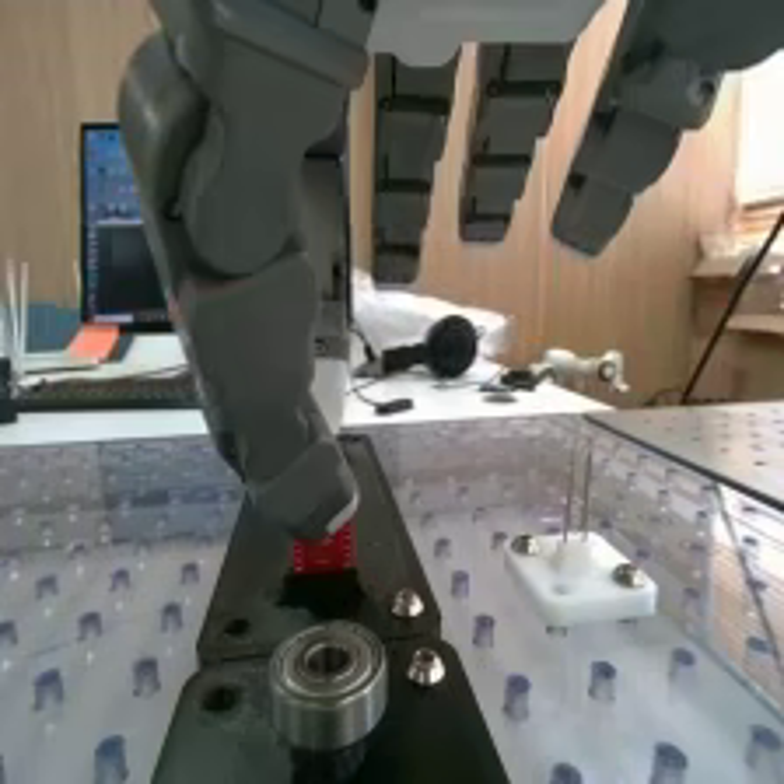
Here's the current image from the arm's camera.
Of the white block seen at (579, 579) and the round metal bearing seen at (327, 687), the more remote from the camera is the white block.
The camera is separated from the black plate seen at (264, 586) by 15 cm.
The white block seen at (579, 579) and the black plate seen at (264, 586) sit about 10 cm from each other.
